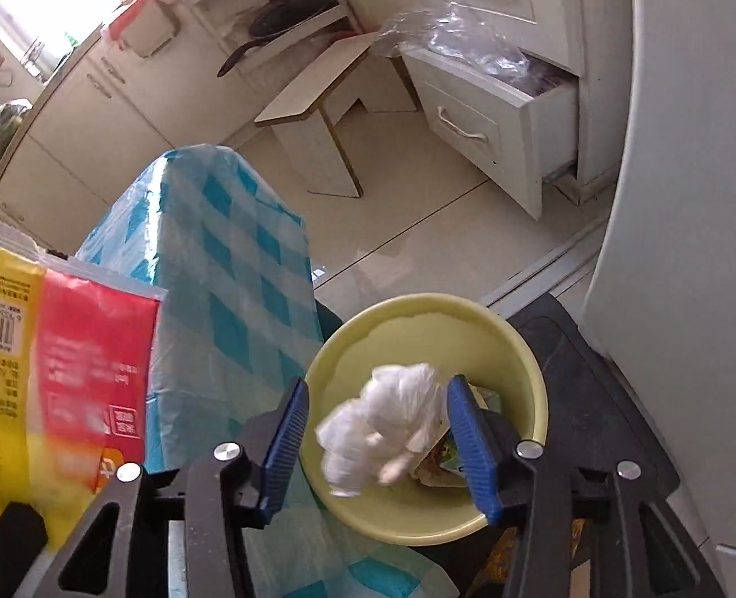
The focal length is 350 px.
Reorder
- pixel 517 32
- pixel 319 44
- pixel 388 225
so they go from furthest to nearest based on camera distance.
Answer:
pixel 319 44 → pixel 388 225 → pixel 517 32

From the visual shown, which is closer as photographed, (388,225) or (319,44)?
(388,225)

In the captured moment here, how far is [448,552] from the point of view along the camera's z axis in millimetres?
356

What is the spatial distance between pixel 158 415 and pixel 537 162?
0.474 m

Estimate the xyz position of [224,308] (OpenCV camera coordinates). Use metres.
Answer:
(-0.120, 0.008, 0.271)

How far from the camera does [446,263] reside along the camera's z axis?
2.011 feet

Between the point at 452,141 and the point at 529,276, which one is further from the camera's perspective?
the point at 452,141

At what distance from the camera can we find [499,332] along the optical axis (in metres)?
0.266

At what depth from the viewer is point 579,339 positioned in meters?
0.449

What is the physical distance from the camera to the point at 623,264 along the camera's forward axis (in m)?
0.238

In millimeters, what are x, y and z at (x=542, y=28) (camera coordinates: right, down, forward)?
(208, -329, 281)

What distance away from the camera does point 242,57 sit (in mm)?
732

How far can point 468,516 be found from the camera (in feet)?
0.729

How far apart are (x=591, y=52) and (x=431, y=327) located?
0.382 m

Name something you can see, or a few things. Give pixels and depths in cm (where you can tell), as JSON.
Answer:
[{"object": "open drawer", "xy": [490, 92], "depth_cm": 35.6}, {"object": "yellow bin", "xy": [490, 328], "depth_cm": 27.5}, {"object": "white fridge", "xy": [715, 205]}, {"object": "small stool", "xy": [322, 92], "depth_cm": 58.4}, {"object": "crumpled white tissue", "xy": [378, 430]}]

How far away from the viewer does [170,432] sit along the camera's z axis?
13.7 cm

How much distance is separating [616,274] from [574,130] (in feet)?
0.896

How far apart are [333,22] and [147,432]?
103.2 cm
